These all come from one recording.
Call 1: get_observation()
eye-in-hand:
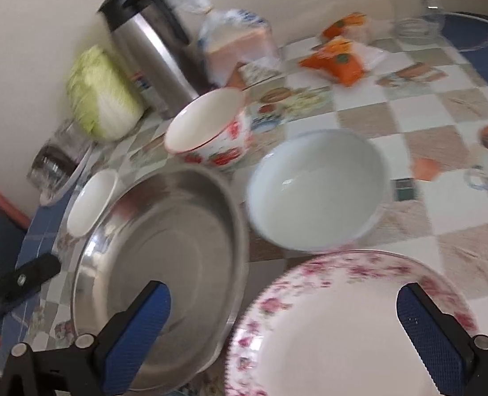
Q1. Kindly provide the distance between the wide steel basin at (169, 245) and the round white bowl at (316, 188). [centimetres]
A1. 15.7 cm.

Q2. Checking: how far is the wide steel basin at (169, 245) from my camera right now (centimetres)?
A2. 27.4 cm.

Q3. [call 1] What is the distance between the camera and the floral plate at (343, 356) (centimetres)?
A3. 16.5 cm.

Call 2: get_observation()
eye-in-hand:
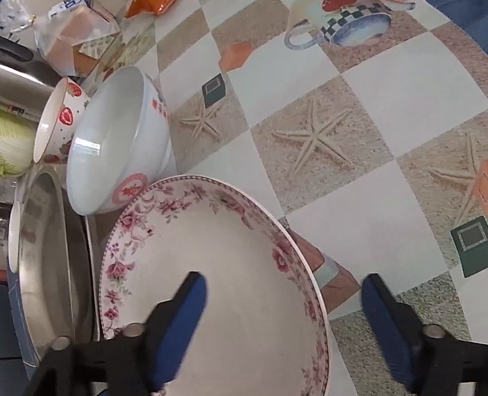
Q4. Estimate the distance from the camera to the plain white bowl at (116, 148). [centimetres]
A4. 22.0 cm.

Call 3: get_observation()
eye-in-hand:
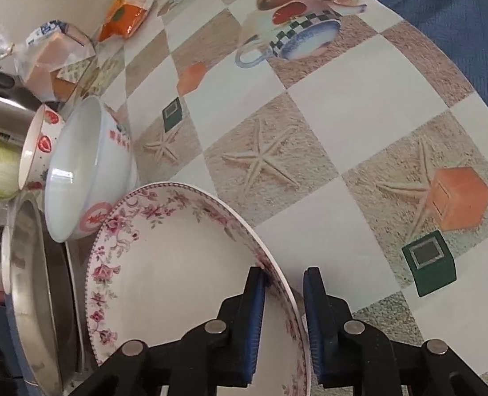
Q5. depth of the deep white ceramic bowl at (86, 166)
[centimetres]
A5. 22.3 cm.

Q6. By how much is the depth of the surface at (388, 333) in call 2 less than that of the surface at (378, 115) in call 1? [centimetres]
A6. 20.6 cm.

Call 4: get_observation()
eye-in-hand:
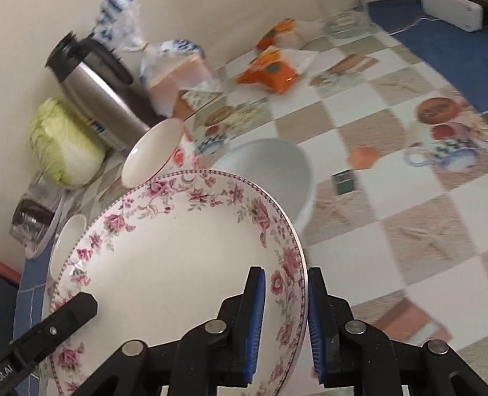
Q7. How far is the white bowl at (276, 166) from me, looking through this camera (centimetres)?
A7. 24.9 cm.

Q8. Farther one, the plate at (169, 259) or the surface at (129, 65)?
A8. The surface at (129, 65).

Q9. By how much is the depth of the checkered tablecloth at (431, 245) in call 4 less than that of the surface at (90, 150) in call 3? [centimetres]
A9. 4.9 cm.

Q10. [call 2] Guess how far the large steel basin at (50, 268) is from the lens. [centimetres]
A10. 27.0 cm.

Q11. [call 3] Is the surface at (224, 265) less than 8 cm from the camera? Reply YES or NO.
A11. NO.

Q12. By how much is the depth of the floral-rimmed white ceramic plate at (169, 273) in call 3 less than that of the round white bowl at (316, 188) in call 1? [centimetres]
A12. 7.6 cm.

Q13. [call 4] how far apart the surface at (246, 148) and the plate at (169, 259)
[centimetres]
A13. 13.0 cm.

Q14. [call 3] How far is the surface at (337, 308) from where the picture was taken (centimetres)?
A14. 8.4 cm.

